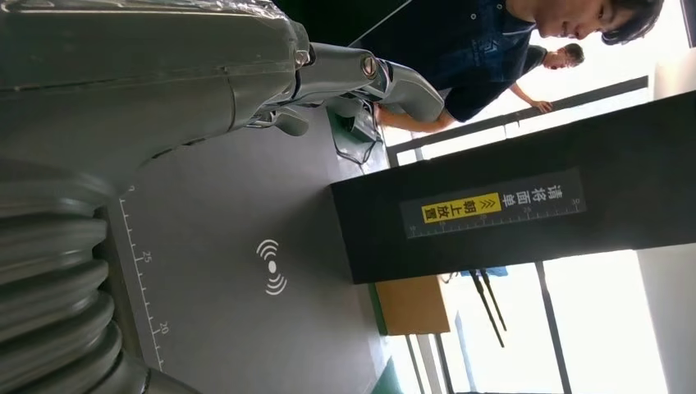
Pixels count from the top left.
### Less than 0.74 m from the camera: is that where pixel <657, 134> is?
Yes.

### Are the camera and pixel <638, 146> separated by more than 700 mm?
No.

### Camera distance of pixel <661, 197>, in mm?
357 mm.

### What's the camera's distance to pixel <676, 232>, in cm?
35.5 cm.

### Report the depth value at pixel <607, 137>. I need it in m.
0.370 m.

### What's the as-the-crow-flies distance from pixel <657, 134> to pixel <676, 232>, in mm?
102 mm.

